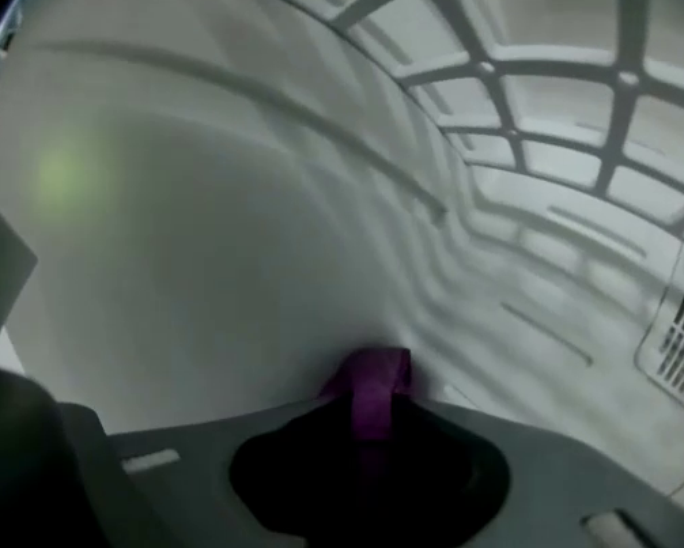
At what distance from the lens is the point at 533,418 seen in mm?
60

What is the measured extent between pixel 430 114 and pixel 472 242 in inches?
2.75

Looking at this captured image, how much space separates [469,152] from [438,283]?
7.3cm

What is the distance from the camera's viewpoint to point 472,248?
4.00 inches

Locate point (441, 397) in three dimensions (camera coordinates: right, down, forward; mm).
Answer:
(59, 75, 101)

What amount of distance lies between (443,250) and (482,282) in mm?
28

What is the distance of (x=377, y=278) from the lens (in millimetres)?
97

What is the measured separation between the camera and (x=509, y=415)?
0.07m

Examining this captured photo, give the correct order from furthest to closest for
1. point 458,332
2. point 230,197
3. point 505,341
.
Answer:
1. point 458,332
2. point 505,341
3. point 230,197

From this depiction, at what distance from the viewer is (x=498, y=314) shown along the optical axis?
0.09 metres

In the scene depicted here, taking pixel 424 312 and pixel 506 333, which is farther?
pixel 424 312

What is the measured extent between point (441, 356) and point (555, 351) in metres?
0.06

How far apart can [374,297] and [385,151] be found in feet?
0.21

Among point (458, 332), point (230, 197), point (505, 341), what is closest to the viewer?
point (230, 197)

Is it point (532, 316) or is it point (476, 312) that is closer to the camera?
point (532, 316)

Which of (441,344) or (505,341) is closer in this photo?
(505,341)

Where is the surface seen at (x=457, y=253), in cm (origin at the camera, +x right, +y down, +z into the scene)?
(6.7, -1.3, 10.8)

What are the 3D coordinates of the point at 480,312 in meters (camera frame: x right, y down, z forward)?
(0.074, 0.019, 0.094)

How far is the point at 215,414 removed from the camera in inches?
3.09

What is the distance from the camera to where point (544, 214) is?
0.07 metres

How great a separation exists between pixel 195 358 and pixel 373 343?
0.09 meters

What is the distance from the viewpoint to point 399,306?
0.370ft

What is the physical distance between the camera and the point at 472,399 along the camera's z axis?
0.286ft
